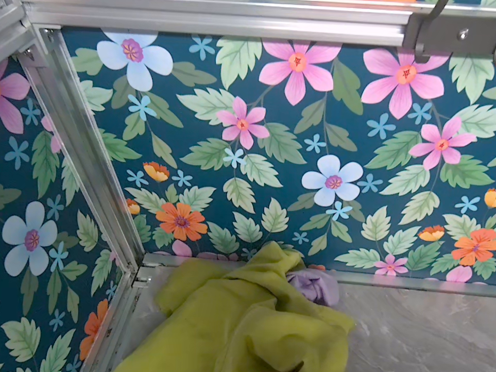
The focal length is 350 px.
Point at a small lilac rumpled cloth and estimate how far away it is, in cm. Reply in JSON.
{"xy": [314, 283], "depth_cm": 57.4}
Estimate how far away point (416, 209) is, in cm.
52.9
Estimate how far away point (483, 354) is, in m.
0.53
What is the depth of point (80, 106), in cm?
45.1
